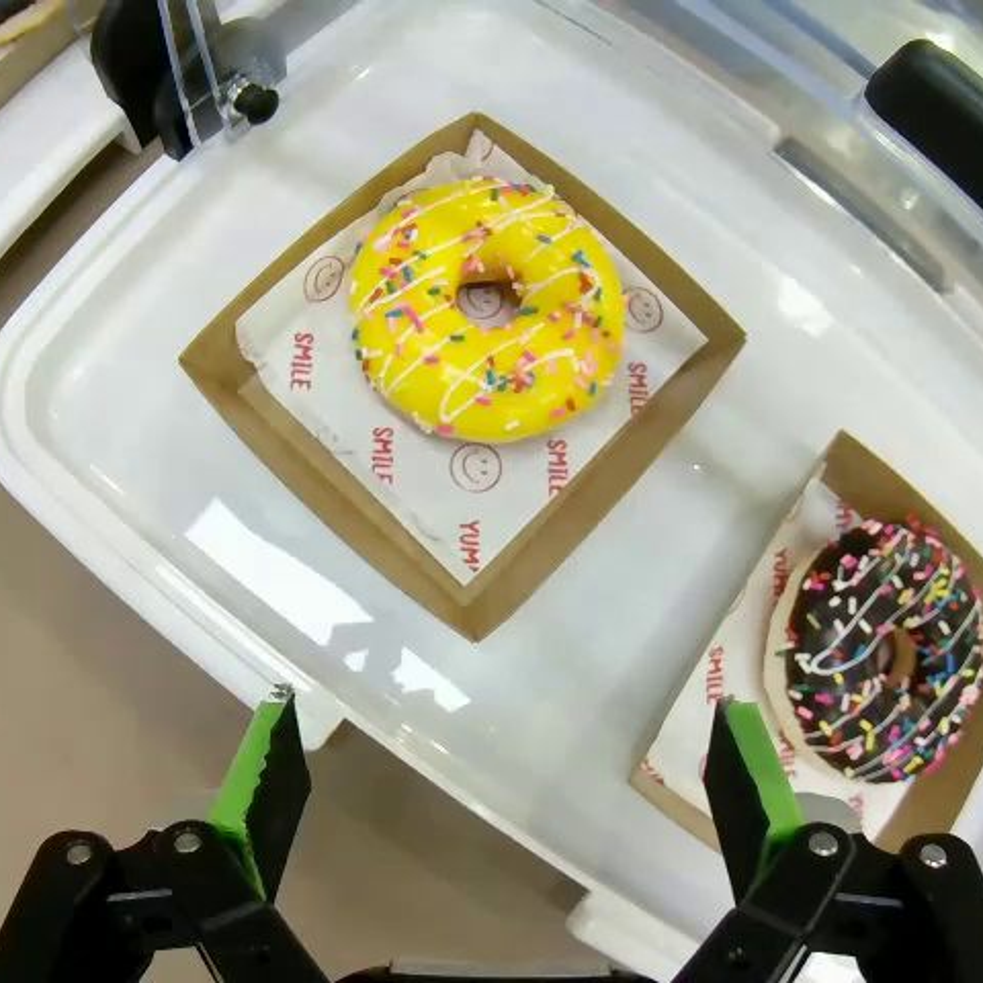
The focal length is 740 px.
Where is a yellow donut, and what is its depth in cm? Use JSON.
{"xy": [469, 379], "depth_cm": 22.0}
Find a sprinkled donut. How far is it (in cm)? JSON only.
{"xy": [873, 670], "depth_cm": 21.3}
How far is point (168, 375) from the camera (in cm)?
24.3
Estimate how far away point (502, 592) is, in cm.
22.9
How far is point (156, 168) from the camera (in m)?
0.23
